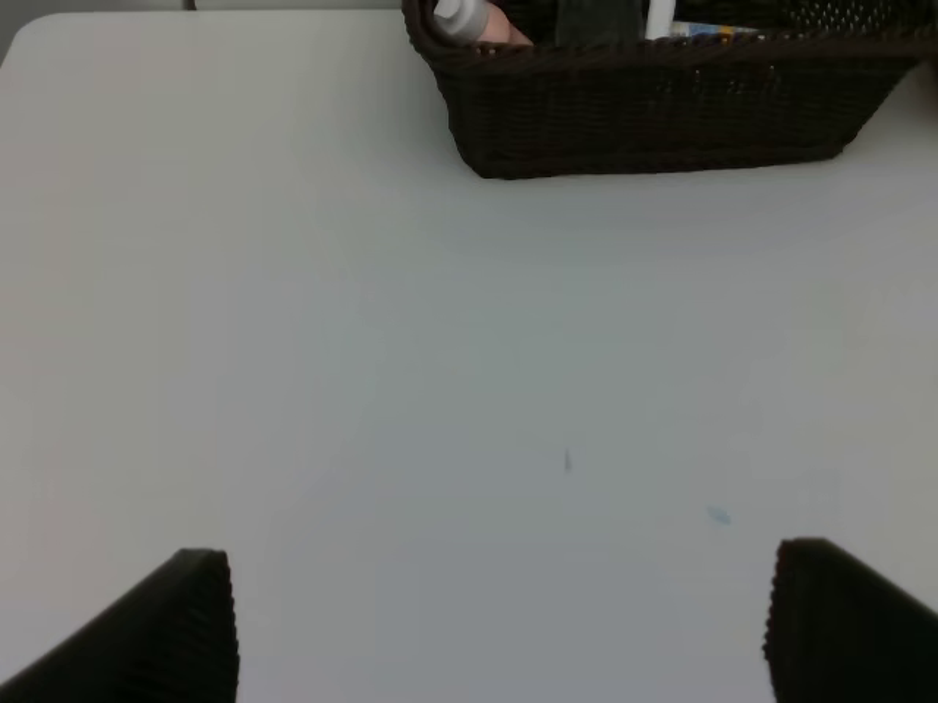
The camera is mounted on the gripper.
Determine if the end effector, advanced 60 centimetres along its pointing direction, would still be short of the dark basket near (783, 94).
no

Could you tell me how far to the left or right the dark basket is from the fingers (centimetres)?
right by 15.4 centimetres

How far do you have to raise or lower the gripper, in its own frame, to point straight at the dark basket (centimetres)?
up by 2.0 centimetres

